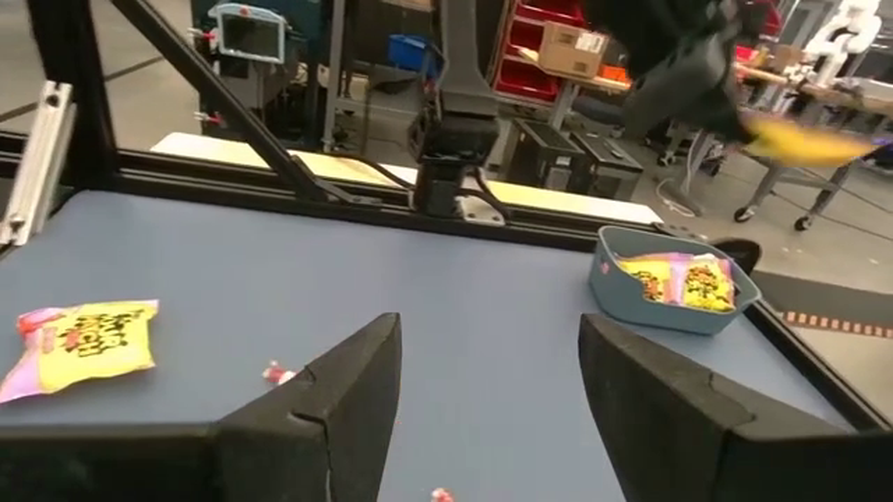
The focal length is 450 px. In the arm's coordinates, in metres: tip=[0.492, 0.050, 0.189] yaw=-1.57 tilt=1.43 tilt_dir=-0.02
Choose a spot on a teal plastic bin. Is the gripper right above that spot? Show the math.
Teal plastic bin: at (673, 285)
Where the gripper would land: below the picture
Error right in the picture ~ 0.235 m
Error up in the picture ~ 0.287 m
Picture right, in the arm's axes = (cos(yaw), sin(yaw)) = (cos(-1.57), sin(-1.57)) = (0.001, -1.000)
Picture up, in the arm's axes = (-sin(yaw), cos(yaw)) = (1.000, 0.001)
Move = error right * picture right + error up * picture up = 0.235 * (0.001, -1.000) + 0.287 * (1.000, 0.001) = (0.287, -0.235) m
New position = tip + move = (0.492, 0.050) + (0.287, -0.235) = (0.779, -0.185) m
Distance to move = sqrt(0.287**2 + (-0.235)**2) = 0.371 m
Lined up (within 0.02 m)? 0.371 >= 0.02, so no
